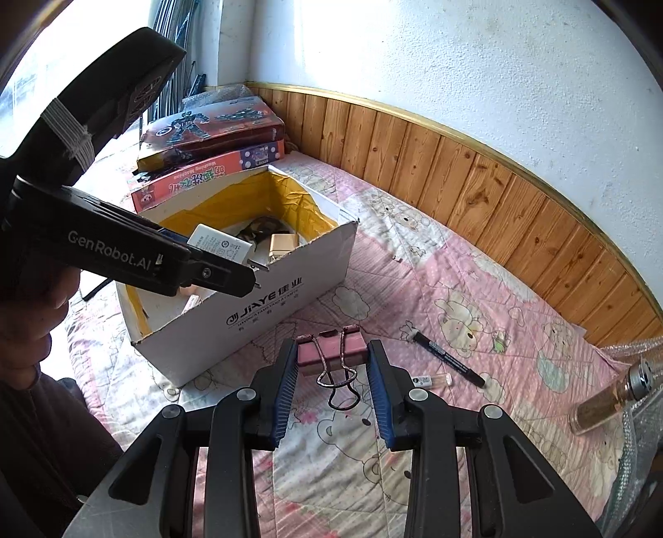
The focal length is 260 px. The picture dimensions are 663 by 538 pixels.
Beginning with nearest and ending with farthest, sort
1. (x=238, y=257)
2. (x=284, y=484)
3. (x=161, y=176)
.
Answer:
1. (x=238, y=257)
2. (x=284, y=484)
3. (x=161, y=176)

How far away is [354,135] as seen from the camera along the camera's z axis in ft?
2.063

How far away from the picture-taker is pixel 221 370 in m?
0.286

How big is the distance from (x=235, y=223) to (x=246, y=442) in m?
0.450

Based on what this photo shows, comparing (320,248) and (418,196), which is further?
(418,196)

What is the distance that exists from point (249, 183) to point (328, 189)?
9.90 inches

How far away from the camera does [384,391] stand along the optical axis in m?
0.083

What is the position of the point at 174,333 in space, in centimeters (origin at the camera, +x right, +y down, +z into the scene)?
(-14.4, 4.9, 20.0)

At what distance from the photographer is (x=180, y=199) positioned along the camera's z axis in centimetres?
33.7

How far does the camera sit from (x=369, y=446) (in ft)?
0.808

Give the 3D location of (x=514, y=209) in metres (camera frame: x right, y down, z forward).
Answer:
(0.402, -0.156, 0.438)

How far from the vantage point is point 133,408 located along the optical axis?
0.218 metres

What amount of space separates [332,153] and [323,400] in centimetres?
68.3

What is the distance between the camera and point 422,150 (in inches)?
20.65

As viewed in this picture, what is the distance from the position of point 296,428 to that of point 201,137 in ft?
2.386

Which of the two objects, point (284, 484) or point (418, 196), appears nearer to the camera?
point (284, 484)

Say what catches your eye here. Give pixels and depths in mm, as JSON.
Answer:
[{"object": "box", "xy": [265, 298], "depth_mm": 278}, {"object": "black marker", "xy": [449, 359], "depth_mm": 324}, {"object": "small white tube", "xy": [431, 380], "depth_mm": 303}, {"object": "pink binder clip", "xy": [331, 349], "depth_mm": 112}, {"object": "pink quilt", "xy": [414, 289], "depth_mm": 417}, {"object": "wood-panelled wall", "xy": [476, 182], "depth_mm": 473}]

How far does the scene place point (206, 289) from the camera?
361 mm
